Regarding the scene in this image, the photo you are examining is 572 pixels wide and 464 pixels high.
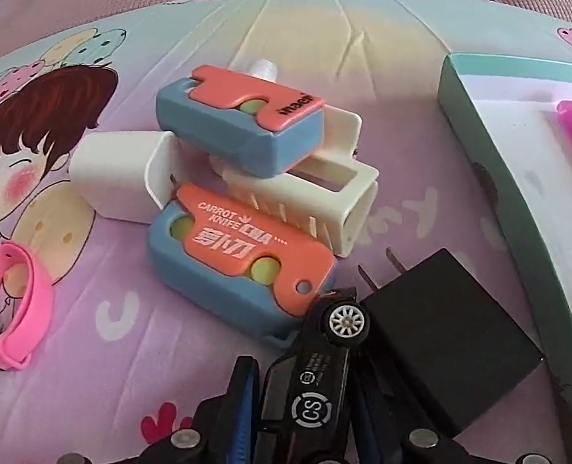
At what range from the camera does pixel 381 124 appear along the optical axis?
180mm

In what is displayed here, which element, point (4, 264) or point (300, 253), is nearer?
point (300, 253)

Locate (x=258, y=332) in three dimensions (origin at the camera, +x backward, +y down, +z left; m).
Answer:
(-0.121, 0.033, 0.009)

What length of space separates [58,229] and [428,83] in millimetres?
214

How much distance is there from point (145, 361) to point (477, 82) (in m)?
0.204

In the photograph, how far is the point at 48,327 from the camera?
0.138 m

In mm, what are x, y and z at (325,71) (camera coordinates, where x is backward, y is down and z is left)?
(-206, -94, -22)

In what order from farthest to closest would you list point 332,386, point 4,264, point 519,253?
point 4,264 > point 519,253 > point 332,386

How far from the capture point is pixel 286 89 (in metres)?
0.137

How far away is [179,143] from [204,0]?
8.85 inches

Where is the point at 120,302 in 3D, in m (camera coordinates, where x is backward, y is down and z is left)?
(-0.142, 0.027, 0.067)

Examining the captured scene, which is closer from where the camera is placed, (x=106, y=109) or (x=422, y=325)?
(x=422, y=325)

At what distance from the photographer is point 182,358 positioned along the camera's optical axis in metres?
0.127

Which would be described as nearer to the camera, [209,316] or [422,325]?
[422,325]

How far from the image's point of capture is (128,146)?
13.5 centimetres

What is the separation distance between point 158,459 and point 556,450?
131 mm

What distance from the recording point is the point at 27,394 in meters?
0.121

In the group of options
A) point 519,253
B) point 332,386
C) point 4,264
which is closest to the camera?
point 332,386

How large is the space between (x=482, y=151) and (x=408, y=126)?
0.150 ft

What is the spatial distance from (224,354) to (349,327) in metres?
0.050

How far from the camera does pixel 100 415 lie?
0.380ft

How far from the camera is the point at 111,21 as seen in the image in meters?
0.289

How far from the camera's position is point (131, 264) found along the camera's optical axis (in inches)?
5.96
